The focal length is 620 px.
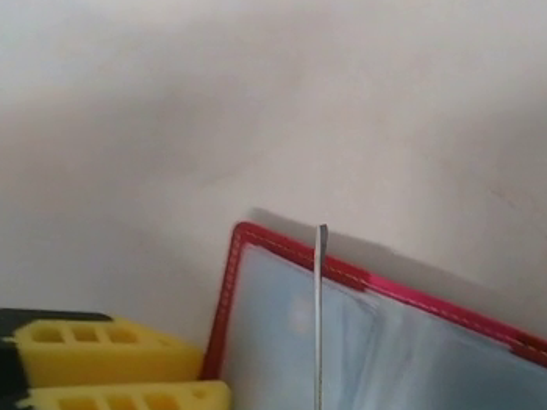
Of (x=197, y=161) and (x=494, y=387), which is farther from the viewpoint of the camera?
(x=197, y=161)

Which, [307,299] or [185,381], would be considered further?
[185,381]

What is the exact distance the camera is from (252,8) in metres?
0.230

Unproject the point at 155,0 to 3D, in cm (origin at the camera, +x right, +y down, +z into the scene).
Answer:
(-4.9, -8.6, 26.9)

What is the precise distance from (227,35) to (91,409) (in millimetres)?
142

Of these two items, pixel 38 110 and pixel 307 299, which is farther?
pixel 38 110

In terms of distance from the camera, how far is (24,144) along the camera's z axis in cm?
32.3

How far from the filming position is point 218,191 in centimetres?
22.7

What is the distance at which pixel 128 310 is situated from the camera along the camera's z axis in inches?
9.81

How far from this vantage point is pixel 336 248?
0.620 ft

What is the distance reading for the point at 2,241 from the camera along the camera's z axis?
324 millimetres

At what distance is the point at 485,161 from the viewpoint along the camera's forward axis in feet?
0.533

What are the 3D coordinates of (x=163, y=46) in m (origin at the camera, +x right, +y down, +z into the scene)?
(-0.045, -0.065, 0.261)

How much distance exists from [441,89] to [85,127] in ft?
0.577

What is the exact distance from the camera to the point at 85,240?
0.905 feet

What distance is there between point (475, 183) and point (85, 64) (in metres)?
0.204

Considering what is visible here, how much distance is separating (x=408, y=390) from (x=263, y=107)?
10.9 cm
